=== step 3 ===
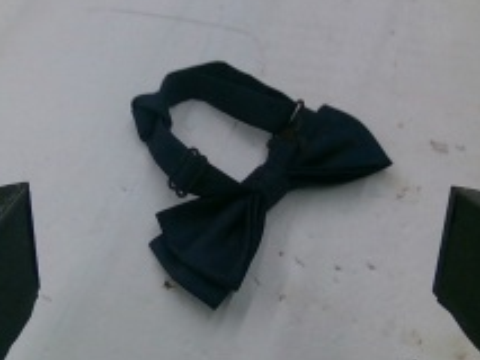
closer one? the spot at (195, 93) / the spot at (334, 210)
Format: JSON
{"value": "spot at (334, 210)"}
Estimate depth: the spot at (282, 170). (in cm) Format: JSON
{"value_cm": 22.8}
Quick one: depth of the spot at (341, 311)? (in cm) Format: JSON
{"value_cm": 20.9}
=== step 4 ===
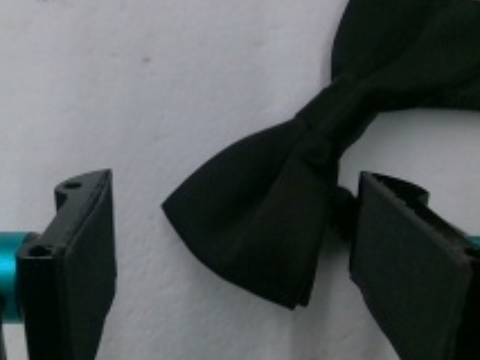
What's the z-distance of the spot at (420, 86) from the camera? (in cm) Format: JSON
{"value_cm": 12.7}
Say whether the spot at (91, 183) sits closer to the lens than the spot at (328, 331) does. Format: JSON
{"value": true}
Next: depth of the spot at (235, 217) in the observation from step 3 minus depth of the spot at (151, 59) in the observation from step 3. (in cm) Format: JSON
{"value_cm": -8.1}
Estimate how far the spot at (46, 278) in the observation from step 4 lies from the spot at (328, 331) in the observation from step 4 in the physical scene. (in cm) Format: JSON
{"value_cm": 9.3}
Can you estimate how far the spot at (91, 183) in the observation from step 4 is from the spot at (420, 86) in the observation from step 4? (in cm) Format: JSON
{"value_cm": 8.4}
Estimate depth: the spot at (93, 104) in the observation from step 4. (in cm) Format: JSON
{"value_cm": 15.4}
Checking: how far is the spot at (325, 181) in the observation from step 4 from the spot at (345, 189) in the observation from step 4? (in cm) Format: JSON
{"value_cm": 1.4}
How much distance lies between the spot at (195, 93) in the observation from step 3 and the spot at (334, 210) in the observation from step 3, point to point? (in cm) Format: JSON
{"value_cm": 10.0}
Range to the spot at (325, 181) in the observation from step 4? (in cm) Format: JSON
{"value_cm": 12.8}
